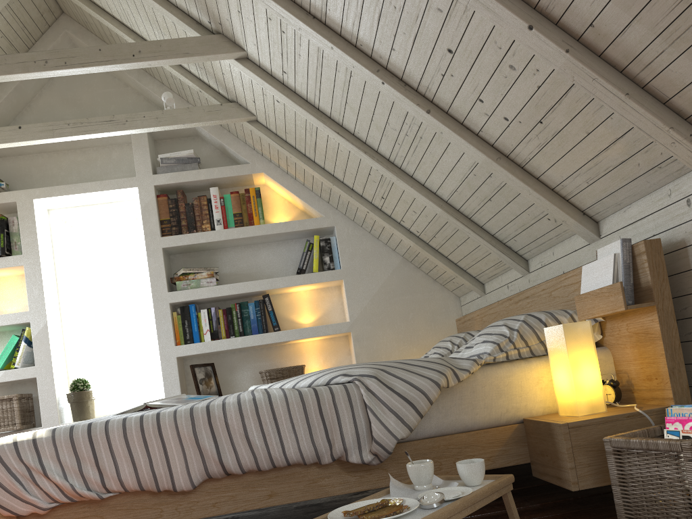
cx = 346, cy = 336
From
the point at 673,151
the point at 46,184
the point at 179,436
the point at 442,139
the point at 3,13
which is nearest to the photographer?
the point at 673,151

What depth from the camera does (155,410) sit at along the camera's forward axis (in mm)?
1810

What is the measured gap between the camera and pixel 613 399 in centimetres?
169

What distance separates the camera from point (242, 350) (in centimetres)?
370

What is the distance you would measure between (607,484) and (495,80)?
1128 millimetres

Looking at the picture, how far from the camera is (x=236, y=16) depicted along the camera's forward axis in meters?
2.27

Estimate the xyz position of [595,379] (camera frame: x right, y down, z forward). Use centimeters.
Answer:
(67, 12, 160)

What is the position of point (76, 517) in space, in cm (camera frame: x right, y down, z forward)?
(-74, 50, 164)

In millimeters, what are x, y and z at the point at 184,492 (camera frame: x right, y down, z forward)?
(-454, 438, 1668)

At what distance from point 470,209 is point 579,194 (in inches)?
24.7

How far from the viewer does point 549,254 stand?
7.70 ft

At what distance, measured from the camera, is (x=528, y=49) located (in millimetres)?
1420

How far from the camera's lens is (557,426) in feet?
5.03

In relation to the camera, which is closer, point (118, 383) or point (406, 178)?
point (406, 178)

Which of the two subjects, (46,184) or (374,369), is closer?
(374,369)

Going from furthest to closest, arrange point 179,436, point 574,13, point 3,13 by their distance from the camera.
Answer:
point 3,13 > point 179,436 > point 574,13

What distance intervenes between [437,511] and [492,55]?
46.7 inches

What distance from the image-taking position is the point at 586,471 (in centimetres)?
150

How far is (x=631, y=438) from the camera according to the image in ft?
4.45

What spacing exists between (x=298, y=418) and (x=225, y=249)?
2329mm

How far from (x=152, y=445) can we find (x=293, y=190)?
2.33 metres

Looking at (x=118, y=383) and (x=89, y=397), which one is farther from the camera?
(x=118, y=383)

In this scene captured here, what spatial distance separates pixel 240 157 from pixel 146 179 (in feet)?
1.88
